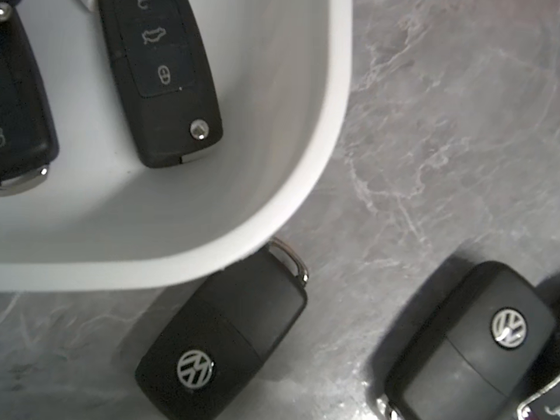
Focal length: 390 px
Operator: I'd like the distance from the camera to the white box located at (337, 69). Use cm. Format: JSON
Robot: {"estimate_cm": 9.0}
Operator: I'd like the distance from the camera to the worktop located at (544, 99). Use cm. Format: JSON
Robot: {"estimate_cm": 16.4}
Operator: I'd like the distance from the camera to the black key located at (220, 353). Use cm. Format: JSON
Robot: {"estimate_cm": 13.4}
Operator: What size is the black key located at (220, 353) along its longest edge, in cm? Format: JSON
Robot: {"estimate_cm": 7.2}
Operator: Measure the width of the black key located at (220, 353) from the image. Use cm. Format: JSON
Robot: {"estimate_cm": 3.4}
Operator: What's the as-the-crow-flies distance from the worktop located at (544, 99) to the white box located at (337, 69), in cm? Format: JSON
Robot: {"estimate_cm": 13.2}
